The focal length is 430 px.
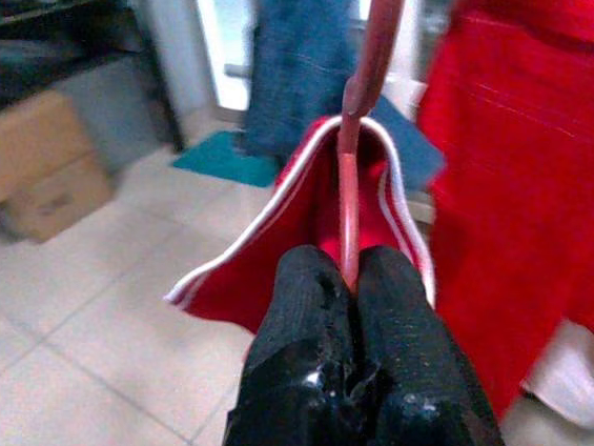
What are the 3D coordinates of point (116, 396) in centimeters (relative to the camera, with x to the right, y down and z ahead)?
(-43.2, 41.2, 101.1)

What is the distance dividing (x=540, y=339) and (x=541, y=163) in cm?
23.7

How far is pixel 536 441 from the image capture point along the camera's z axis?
2.905 ft

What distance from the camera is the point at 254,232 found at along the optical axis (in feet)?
0.401

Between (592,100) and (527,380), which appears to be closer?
(592,100)

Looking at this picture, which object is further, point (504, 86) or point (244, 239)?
point (504, 86)

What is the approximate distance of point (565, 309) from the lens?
1.656 ft

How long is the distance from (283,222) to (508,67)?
48.6cm

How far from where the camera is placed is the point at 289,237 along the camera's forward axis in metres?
0.128

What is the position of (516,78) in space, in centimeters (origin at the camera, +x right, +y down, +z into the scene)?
(25.5, -16.8, 48.3)

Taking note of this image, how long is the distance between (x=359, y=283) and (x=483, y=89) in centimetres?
54.9

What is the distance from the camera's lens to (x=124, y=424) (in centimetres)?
95.1

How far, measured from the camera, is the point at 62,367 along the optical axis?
3.615 feet

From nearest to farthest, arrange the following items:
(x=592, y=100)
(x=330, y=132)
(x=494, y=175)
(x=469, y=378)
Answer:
(x=469, y=378) → (x=330, y=132) → (x=592, y=100) → (x=494, y=175)

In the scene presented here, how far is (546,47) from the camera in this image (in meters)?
0.433

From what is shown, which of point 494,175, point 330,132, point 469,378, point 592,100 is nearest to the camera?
point 469,378

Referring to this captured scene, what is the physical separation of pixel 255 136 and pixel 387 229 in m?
0.534

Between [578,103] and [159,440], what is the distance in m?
0.965

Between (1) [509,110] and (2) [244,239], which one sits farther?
(1) [509,110]

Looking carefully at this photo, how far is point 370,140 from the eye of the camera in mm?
109

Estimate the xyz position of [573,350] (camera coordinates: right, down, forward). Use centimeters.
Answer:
(39.1, 18.1, 58.6)

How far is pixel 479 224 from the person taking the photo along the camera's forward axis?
2.015 feet

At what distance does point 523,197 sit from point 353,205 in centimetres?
49.7
